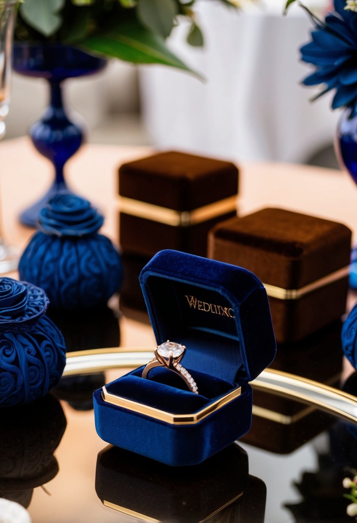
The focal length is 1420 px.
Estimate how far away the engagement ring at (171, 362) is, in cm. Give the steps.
Opposite edges: (141, 374), (198, 391)
Real size ≈ 2.3 cm
Apparent size = √((198 − 141)² + (391 − 374)²) = 59 px
Distance from the camera = focal length × real size / apparent size = 1420 × 2.3 / 59 = 55.4 cm
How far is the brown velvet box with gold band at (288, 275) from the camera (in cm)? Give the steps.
Opposite edges: (207, 255), (350, 255)
Real size ≈ 6.6 cm
Apparent size = 350 − 207 = 143 px
Distance from the camera = focal length × real size / apparent size = 1420 × 6.6 / 143 = 65.5 cm
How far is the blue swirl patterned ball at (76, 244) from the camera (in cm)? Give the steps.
Opposite edges: (70, 192), (70, 310)
Real size ≈ 5.6 cm
Apparent size = 310 − 192 = 118 px
Distance from the camera = focal length × real size / apparent size = 1420 × 5.6 / 118 = 67.4 cm
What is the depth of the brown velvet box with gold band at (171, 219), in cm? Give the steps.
Opposite edges: (144, 157), (144, 310)
Real size ≈ 8.1 cm
Apparent size = 310 − 157 = 153 px
Distance from the camera = focal length × real size / apparent size = 1420 × 8.1 / 153 = 75.2 cm
